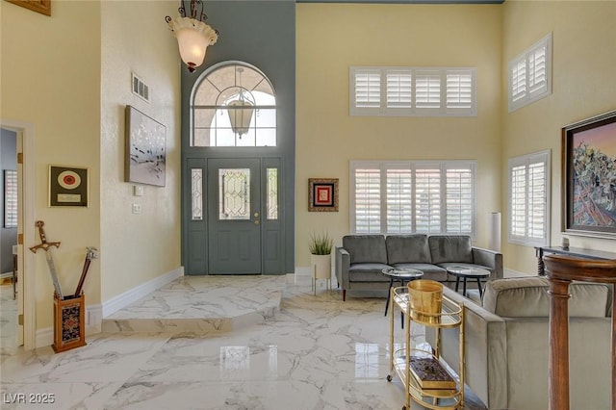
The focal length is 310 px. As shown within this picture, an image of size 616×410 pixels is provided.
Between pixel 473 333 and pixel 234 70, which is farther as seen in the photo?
pixel 234 70

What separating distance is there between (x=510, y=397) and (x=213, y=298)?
3.39 meters

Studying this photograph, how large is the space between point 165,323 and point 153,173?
215cm

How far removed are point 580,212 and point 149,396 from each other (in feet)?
17.9

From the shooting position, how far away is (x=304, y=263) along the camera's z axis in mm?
5918

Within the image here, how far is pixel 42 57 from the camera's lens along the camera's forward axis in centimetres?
307

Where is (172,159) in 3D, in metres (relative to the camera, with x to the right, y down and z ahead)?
(-2.28, -0.77, 5.23)

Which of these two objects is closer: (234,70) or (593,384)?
(593,384)

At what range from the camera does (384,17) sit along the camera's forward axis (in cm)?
589

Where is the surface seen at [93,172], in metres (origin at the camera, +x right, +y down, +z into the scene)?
(-2.32, -0.35, 3.36)

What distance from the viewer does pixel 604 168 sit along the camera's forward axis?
12.8 feet

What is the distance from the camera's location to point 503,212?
230 inches

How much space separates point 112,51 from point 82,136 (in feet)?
3.56

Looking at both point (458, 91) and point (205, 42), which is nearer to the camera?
point (205, 42)

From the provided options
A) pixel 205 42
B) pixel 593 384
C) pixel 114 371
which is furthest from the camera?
pixel 205 42

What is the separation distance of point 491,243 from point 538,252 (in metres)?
0.89

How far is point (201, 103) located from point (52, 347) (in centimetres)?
425

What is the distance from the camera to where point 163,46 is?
4.86 m

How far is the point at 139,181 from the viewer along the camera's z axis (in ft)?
13.3

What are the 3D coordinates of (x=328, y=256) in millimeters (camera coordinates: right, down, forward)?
(324, 806, 4852)

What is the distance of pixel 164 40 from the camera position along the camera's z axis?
4887mm

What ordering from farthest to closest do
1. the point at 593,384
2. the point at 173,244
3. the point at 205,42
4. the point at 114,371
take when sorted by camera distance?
the point at 173,244 > the point at 205,42 > the point at 114,371 > the point at 593,384

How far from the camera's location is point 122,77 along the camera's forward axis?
378 centimetres
